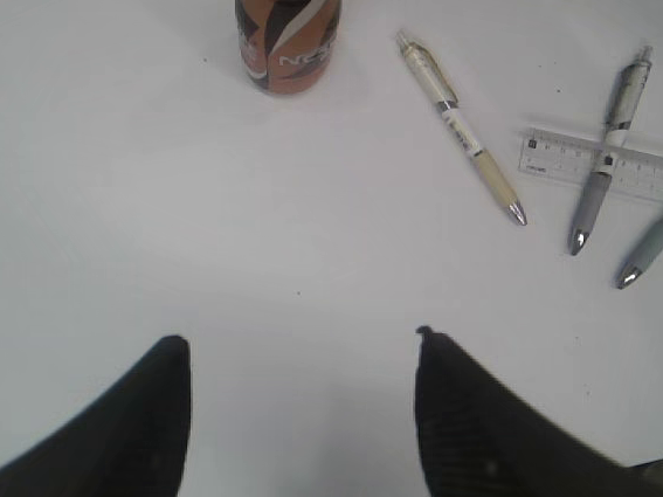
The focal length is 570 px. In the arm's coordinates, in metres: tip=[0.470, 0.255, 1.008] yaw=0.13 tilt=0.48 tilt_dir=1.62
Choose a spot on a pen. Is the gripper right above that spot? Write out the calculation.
Pen: pixel (462, 125)
Spot straight below the gripper: (281, 318)
Gap right in the picture: about 0.114 m
Gap up in the picture: about 0.123 m
Picture right, in the arm's axes = (cos(yaw), sin(yaw)) = (cos(0.13), sin(0.13)) = (0.992, 0.130)
Picture up, in the arm's axes = (-sin(yaw), cos(yaw)) = (-0.130, 0.992)
Move = gap right * picture right + gap up * picture up = 0.114 * (0.992, 0.130) + 0.123 * (-0.130, 0.992) = (0.097, 0.137) m
Target = tip + move = (0.470, 0.255) + (0.097, 0.137) = (0.567, 0.392) m
Length of the move = sqrt(0.097^2 + 0.137^2) = 0.168 m
Lined up (within 0.02 m)? 0.168 >= 0.02, so no
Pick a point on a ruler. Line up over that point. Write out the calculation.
Ruler: pixel (550, 150)
Spot straight below the gripper: (281, 318)
Gap right in the picture: about 0.174 m
Gap up in the picture: about 0.110 m
Picture right, in the arm's axes = (cos(yaw), sin(yaw)) = (cos(0.13), sin(0.13)) = (0.992, 0.130)
Picture up, in the arm's axes = (-sin(yaw), cos(yaw)) = (-0.130, 0.992)
Move = gap right * picture right + gap up * picture up = 0.174 * (0.992, 0.130) + 0.110 * (-0.130, 0.992) = (0.158, 0.132) m
Target = tip + move = (0.470, 0.255) + (0.158, 0.132) = (0.628, 0.387) m
Length of the move = sqrt(0.158^2 + 0.132^2) = 0.206 m
Already lined up (within 0.02 m)? 0.206 >= 0.02, so no
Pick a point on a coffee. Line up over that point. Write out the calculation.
Coffee: pixel (287, 27)
Spot straight below the gripper: (281, 318)
Gap right in the picture: about -0.001 m
Gap up in the picture: about 0.146 m
Picture right, in the arm's axes = (cos(yaw), sin(yaw)) = (cos(0.13), sin(0.13)) = (0.992, 0.130)
Picture up, in the arm's axes = (-sin(yaw), cos(yaw)) = (-0.130, 0.992)
Move = gap right * picture right + gap up * picture up = -0.001 * (0.992, 0.130) + 0.146 * (-0.130, 0.992) = (-0.020, 0.145) m
Target = tip + move = (0.470, 0.255) + (-0.020, 0.145) = (0.450, 0.400) m
Length of the move = sqrt((-0.020)^2 + 0.145^2) = 0.146 m
Already lined up (within 0.02 m)? 0.146 >= 0.02, so no
